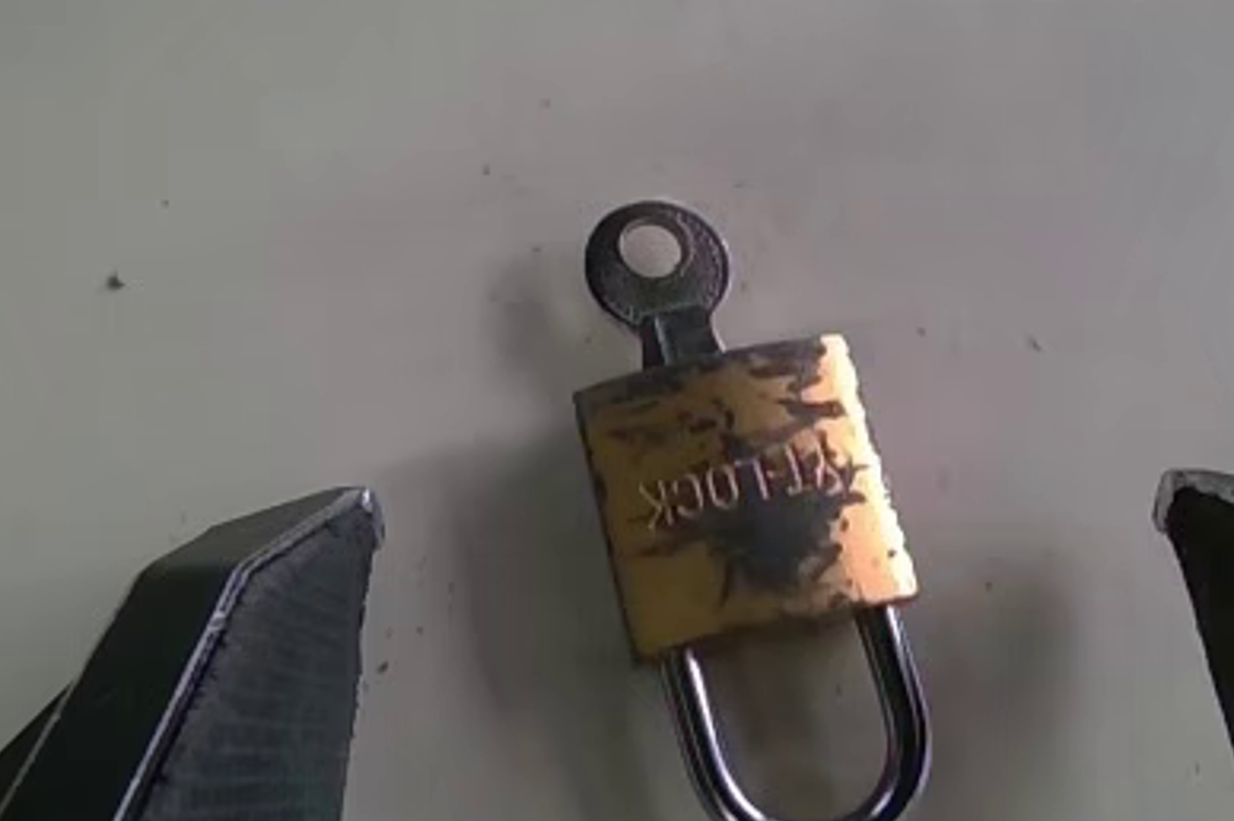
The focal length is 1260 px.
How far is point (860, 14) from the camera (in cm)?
12.9
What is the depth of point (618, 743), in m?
0.104
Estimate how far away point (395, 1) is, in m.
0.126
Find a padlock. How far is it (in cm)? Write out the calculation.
Position in the image: (736, 472)
Opposite edges: (612, 563), (885, 488)
Size in pixels = √((885 - 612)² + (563 - 488)²) = 283 px
Real size ≈ 2.3 cm
Depth = focal length · real size / size in pixels = 1260 · 2.3 / 283 = 10.2 cm
